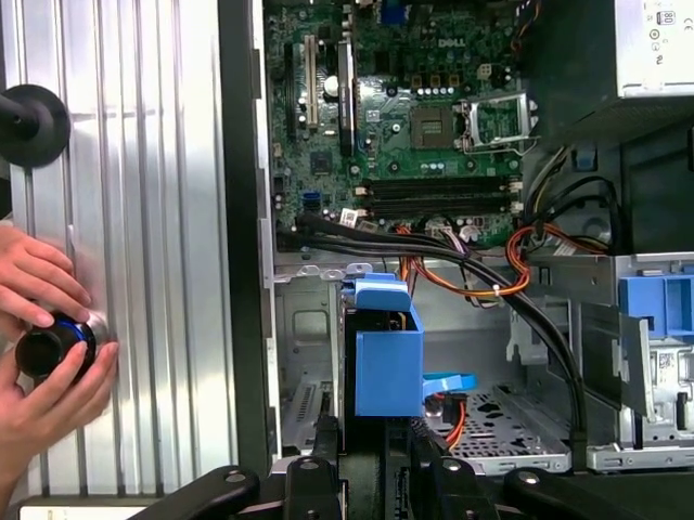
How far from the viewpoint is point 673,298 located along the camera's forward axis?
0.272 meters

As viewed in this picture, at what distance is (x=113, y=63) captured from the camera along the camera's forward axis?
43.6 centimetres

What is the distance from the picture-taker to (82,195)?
1.442ft

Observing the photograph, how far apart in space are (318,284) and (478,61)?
272 mm

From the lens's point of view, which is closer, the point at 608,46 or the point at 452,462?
the point at 452,462

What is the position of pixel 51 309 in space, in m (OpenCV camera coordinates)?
(-0.282, 0.042, 0.405)

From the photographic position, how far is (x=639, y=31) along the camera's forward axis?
0.920 feet

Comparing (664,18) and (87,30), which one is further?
(87,30)

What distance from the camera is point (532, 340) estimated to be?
1.256ft

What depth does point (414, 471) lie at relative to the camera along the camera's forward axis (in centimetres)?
11.7

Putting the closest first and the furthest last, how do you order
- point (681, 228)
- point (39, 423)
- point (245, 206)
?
1. point (245, 206)
2. point (681, 228)
3. point (39, 423)

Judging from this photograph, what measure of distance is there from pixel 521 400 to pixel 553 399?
1.64 inches

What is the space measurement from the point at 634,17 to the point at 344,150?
0.731 feet

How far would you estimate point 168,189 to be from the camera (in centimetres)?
43.9

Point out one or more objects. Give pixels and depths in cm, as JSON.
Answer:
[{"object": "perforated bay floor", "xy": [499, 417], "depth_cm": 37.0}, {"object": "carrier", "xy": [385, 347], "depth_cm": 12.5}]

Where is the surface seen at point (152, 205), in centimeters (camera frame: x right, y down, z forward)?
(-20.1, -6.1, 44.0)

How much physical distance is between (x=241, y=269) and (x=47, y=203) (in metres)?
0.308

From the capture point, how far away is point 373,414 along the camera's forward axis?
4.93 inches
